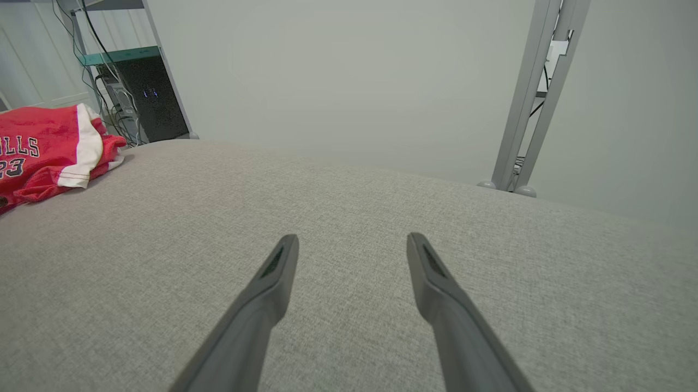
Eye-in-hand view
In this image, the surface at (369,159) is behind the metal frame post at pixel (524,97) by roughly 0.207 metres.
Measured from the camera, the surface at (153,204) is 0.264 metres away.
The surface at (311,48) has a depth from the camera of 0.586 metres.
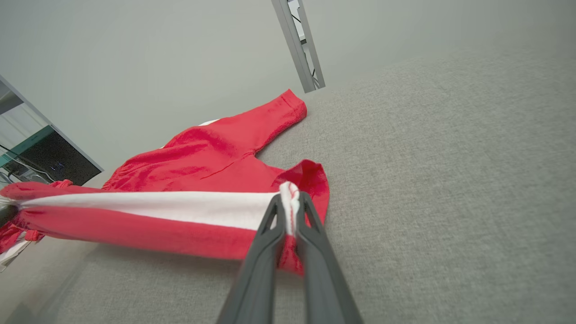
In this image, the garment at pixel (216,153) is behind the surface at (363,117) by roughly 0.037 metres.
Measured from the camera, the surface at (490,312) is 0.100 metres away.
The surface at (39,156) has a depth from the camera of 1.368 metres.
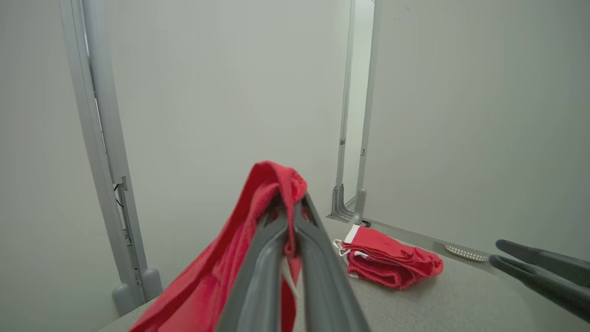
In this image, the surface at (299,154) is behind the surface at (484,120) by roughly 0.294 metres.
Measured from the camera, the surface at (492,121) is 0.684 metres away.
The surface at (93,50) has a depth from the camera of 0.422 metres.
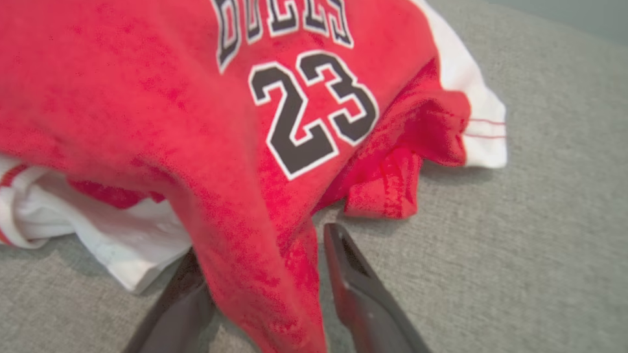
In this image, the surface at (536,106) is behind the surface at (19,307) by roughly 0.082 metres.
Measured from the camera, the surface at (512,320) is 0.099 metres away.
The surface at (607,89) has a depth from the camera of 0.189 metres.
